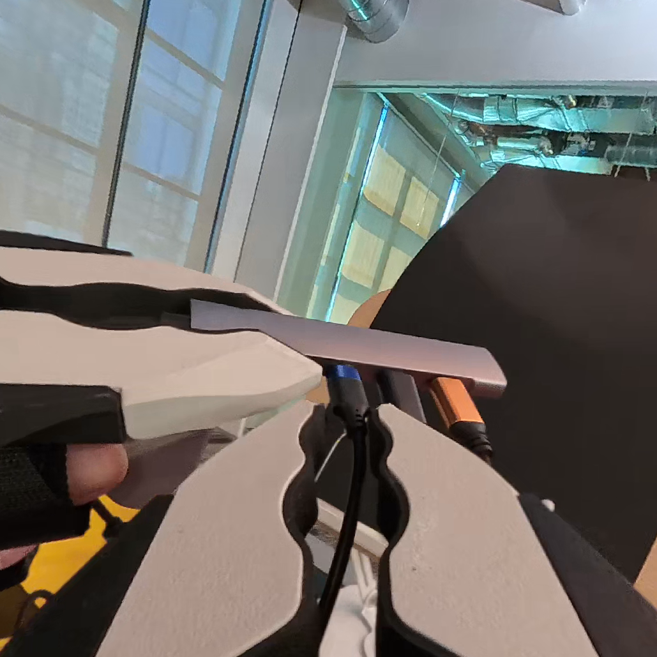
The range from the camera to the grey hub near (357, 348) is 16.0 cm.
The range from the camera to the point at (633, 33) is 266.4 cm.
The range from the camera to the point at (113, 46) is 308.0 cm.
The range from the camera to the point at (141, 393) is 11.7 cm.
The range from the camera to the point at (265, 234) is 372.6 cm.
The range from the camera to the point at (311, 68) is 369.2 cm.
